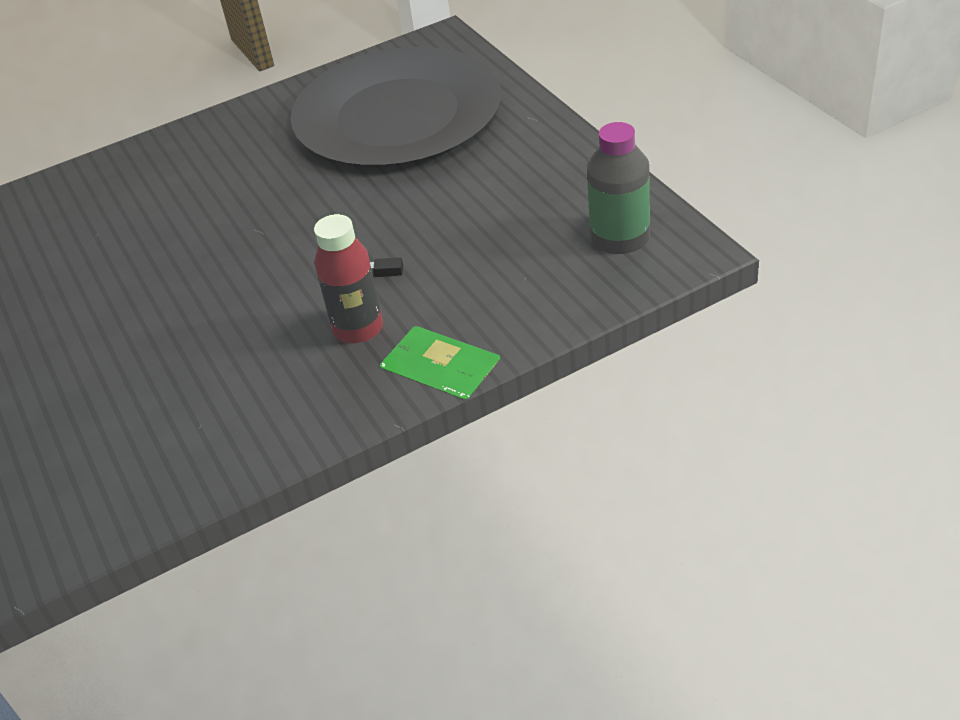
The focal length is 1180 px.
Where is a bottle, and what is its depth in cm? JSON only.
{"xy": [346, 281], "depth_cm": 94.2}
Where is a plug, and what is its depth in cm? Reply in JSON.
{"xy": [387, 267], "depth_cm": 104.0}
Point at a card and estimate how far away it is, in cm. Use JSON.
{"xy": [440, 362], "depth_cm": 96.1}
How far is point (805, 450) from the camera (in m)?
2.031
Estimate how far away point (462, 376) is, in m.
0.947
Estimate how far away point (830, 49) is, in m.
2.626
